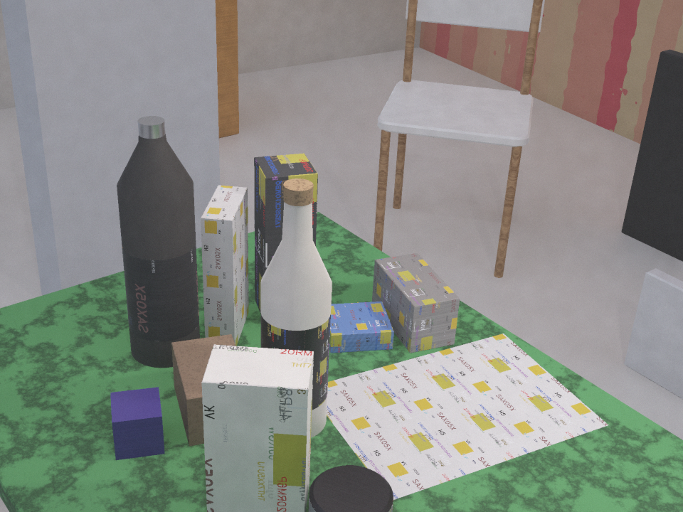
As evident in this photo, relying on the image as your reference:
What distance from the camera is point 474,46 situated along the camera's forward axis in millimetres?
4545

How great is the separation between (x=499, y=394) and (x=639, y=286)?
5.912 feet

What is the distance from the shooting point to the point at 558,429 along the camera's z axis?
1.061 meters

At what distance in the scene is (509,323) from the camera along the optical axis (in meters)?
2.551

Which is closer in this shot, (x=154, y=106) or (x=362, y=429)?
(x=362, y=429)

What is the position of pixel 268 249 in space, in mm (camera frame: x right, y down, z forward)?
(-94, -8, 1169)

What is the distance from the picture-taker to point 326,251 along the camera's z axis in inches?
55.69

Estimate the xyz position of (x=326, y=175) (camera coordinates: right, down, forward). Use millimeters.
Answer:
(-55, -303, 3392)

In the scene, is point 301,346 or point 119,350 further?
point 119,350

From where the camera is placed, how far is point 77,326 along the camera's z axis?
1.205 metres

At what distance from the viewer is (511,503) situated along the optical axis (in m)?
0.951

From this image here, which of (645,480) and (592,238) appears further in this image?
(592,238)

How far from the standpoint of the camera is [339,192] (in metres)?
3.265

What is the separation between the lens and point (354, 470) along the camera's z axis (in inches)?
36.82

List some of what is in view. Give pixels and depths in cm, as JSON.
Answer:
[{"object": "box", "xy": [225, 262], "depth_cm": 110.6}]

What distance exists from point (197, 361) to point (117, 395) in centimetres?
9.6

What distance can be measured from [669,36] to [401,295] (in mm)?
2826

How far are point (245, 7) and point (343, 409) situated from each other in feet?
11.455
